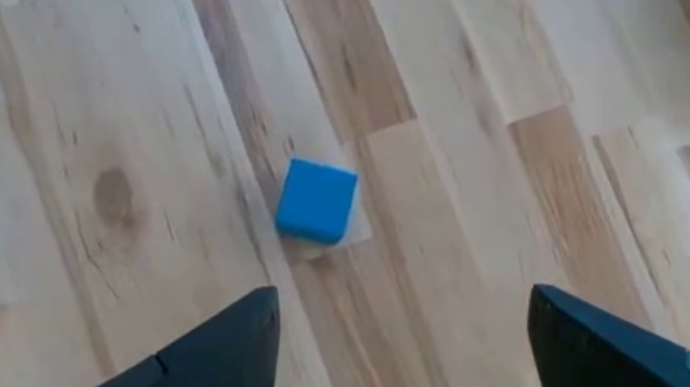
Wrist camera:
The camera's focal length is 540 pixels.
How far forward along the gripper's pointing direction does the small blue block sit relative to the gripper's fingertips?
~12.5cm.
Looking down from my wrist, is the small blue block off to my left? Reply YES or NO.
YES.
